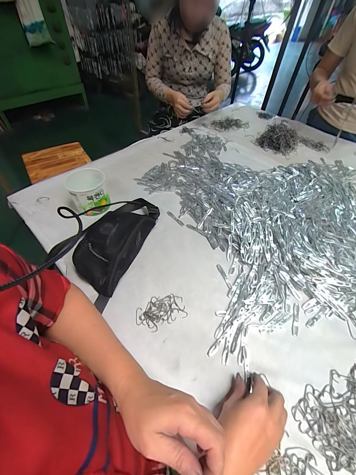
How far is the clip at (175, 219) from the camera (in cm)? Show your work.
Opposite edges: (167, 211), (184, 226)
Actual size ≈ 6.2 cm
Size in pixels = √((184 - 167)² + (226 - 211)²) = 23 px
Focal length ≈ 210 px
Distance = focal length × actual size / size in pixels = 210 × 6.2 / 23 = 56.6 cm
